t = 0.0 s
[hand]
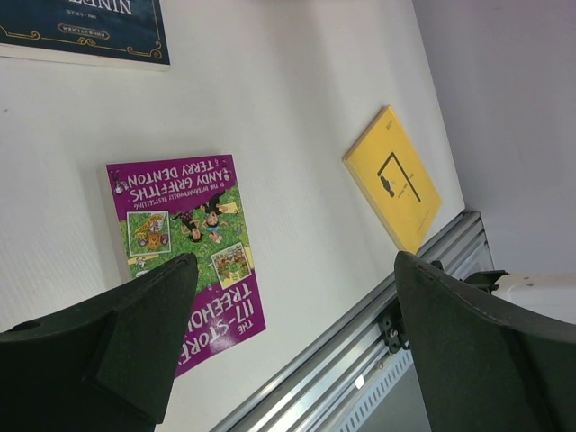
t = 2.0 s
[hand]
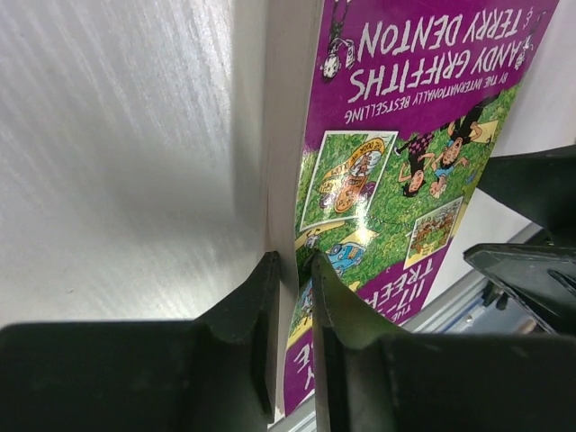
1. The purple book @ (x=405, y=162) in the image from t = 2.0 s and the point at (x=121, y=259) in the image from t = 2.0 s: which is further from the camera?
the purple book @ (x=405, y=162) in the image from t = 2.0 s
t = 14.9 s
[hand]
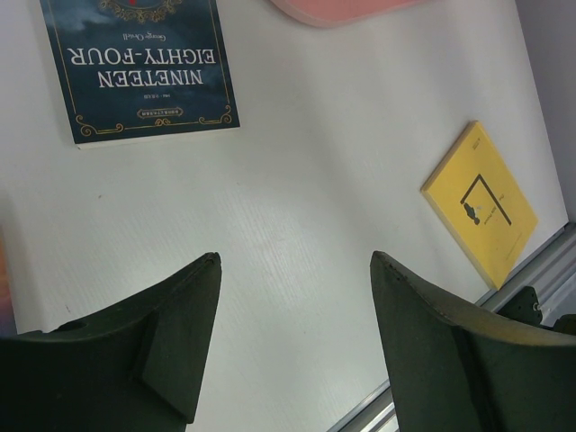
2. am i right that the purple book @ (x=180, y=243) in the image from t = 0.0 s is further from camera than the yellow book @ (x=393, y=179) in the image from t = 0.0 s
nope
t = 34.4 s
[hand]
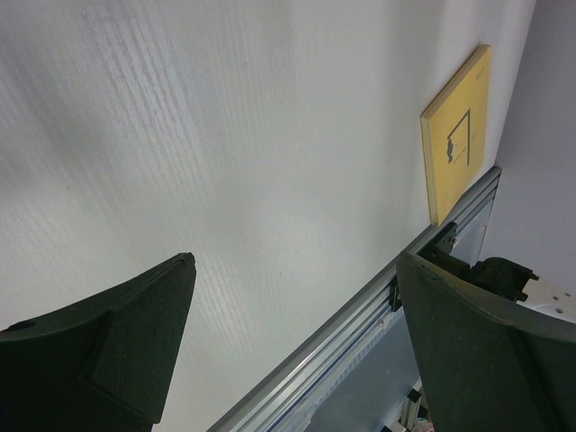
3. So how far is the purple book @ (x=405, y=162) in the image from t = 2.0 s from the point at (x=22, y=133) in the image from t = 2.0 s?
0.127 m
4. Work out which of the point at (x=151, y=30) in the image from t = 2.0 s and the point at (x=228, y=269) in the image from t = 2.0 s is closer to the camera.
the point at (x=151, y=30) in the image from t = 2.0 s
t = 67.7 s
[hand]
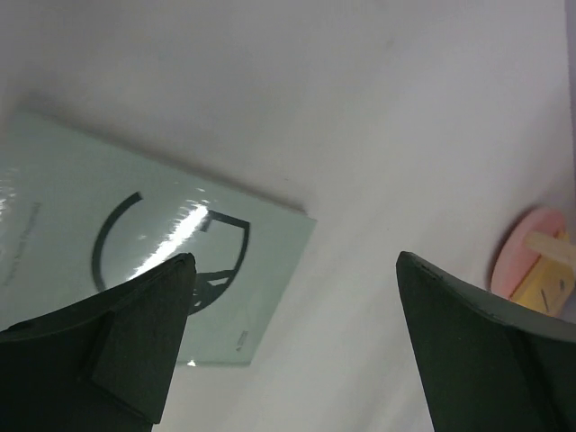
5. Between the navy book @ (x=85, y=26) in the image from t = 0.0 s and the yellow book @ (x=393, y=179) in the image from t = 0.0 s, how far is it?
0.452 m
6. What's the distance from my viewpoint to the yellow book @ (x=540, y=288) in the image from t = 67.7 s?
0.588 m
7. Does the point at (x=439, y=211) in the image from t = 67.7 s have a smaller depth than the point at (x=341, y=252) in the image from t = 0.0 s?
yep
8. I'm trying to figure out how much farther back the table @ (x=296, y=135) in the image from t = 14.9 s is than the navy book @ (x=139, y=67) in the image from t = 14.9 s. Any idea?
0.089 m
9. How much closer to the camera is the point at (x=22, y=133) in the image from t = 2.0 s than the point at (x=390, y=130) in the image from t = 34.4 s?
0.289 m
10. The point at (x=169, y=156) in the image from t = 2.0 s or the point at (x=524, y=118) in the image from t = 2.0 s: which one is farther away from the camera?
the point at (x=524, y=118) in the image from t = 2.0 s
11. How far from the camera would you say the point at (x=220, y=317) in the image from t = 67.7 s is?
0.296 m
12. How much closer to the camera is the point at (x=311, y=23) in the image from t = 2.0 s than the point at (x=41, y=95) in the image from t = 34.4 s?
0.064 m
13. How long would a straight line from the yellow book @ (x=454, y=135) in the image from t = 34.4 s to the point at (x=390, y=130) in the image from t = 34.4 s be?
0.148 m
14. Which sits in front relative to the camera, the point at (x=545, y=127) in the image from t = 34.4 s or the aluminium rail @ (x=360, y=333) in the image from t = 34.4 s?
the aluminium rail @ (x=360, y=333) in the image from t = 34.4 s
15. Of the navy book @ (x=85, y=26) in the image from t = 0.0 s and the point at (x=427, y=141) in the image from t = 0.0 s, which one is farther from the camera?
the point at (x=427, y=141) in the image from t = 0.0 s
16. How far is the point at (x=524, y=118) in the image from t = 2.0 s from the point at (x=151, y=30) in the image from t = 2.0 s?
0.252 m
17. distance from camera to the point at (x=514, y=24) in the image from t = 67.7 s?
0.379 m
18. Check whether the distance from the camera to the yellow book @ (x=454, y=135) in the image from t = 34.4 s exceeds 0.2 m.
yep
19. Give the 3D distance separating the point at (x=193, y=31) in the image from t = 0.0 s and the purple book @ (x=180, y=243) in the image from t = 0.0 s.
0.233 m
